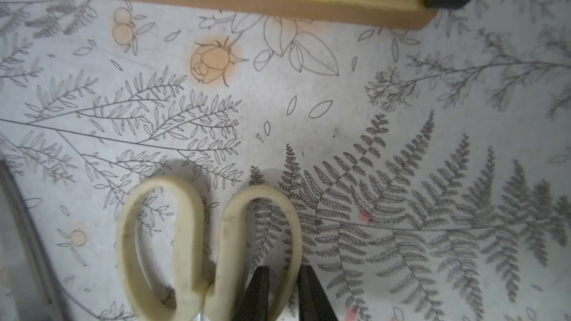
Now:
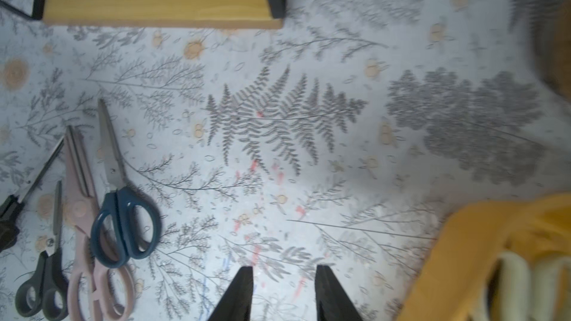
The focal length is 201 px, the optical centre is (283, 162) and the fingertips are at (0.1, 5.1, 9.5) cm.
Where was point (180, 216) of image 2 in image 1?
out of view
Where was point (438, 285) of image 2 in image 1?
out of view
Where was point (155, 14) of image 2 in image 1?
out of view
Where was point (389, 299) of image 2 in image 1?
out of view
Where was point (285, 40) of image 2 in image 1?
[428, 58]
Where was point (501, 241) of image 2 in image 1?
out of view
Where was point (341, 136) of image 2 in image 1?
[534, 271]
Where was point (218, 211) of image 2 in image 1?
out of view
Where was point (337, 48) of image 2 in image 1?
[542, 86]
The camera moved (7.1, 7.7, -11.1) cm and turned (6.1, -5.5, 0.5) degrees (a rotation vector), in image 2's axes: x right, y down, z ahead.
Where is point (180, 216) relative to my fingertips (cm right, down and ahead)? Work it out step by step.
In image 1: out of view, so can't triangulate
Depth ≈ 20.4 cm
Right of the camera ≈ -10.4 cm
Down from the camera ≈ 5.1 cm
From the fingertips = (right, down, depth) - fingertips = (-10.4, 5.1, 20.4) - (0.1, 5.1, 9.5) = (-10.5, 0.0, 10.9) cm
Between the fingers? no
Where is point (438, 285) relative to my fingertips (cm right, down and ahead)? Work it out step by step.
In image 1: out of view, so can't triangulate
Depth ≈ 13.5 cm
Right of the camera ≈ 10.4 cm
Down from the camera ≈ 7.8 cm
From the fingertips = (right, down, depth) - fingertips = (10.4, 7.8, 13.5) - (0.1, 5.1, 9.5) = (10.3, 2.7, 4.0) cm
Between the fingers? no
